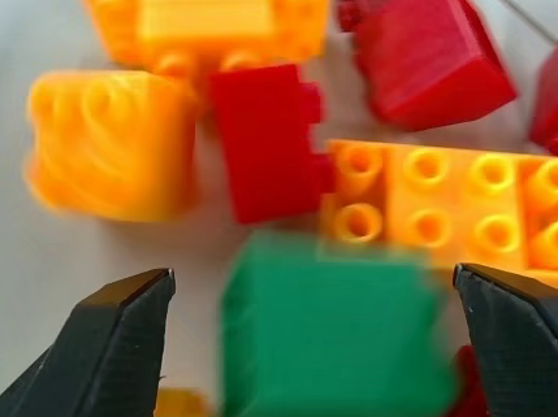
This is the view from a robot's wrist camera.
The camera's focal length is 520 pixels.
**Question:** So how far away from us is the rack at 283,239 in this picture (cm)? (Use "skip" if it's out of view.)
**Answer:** skip

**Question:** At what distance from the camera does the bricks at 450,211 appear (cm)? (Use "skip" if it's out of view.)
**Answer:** 11.0 centimetres.

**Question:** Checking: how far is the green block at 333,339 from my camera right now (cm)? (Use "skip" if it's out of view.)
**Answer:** 8.7 centimetres.

